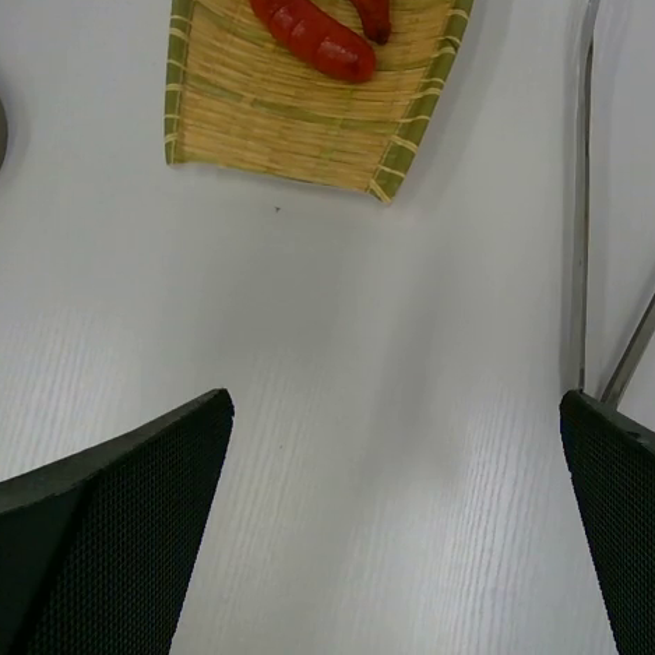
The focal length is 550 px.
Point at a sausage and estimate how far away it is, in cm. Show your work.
Location: (317, 39)
Endpoints: (292, 51), (323, 12)
Size in pixels = √((323 − 292)² + (51 − 12)²) = 50 px
Real size ≈ 2.7 cm
Depth = focal length × real size / size in pixels = 550 × 2.7 / 50 = 29.7 cm
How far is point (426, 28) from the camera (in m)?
0.32
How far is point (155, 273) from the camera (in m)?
0.31
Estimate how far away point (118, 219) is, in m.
0.32
